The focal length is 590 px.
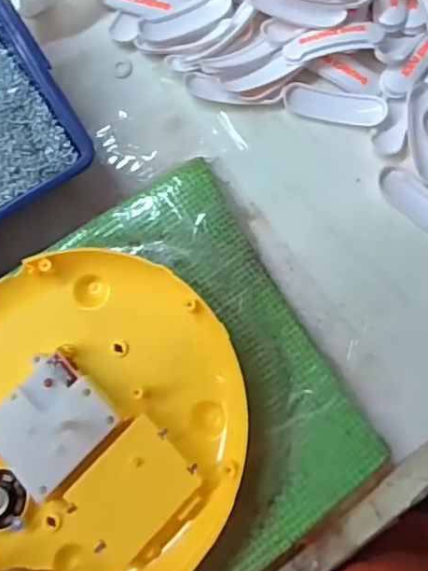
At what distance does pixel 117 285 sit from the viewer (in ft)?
1.229

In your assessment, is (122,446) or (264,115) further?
(264,115)

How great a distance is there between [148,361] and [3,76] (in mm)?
211

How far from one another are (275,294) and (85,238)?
126mm

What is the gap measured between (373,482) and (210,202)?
0.192m

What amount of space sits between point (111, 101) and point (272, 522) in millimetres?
284

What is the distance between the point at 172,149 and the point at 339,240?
0.433 feet

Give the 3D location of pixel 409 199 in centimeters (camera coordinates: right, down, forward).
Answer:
(13.2, -6.1, 38.9)

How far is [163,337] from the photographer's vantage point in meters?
0.366

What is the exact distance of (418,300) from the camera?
0.392m

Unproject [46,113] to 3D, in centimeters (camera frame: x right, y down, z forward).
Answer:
(-10.6, -11.1, 36.2)

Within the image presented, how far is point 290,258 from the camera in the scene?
39.4cm

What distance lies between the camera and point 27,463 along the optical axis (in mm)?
338

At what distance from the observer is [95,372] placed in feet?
1.199

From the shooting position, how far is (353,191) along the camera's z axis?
394mm

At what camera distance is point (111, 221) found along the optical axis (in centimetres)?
38.6

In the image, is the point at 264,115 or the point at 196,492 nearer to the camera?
the point at 196,492

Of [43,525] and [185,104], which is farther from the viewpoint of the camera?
[185,104]

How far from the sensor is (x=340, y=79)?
395mm

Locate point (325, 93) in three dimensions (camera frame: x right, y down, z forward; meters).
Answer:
(0.080, -0.139, 0.400)

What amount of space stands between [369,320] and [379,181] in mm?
92
